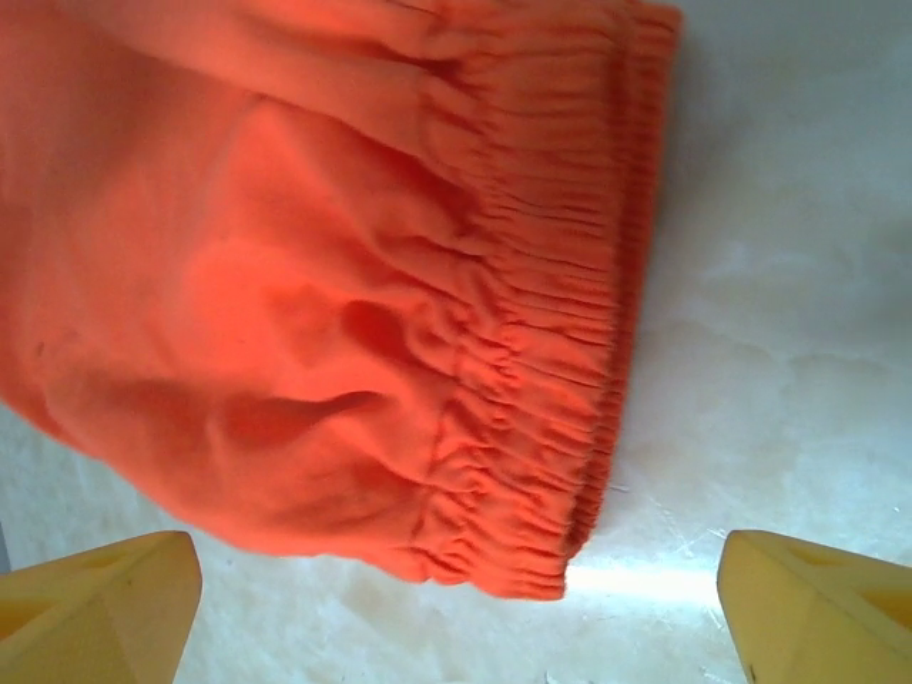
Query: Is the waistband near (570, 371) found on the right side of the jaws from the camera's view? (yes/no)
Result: Yes
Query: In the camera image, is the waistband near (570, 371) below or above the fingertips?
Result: The waistband near (570, 371) appears above the fingertips in the camera image.
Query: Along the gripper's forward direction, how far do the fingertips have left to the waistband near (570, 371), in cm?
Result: I'd say 4.6 centimeters.
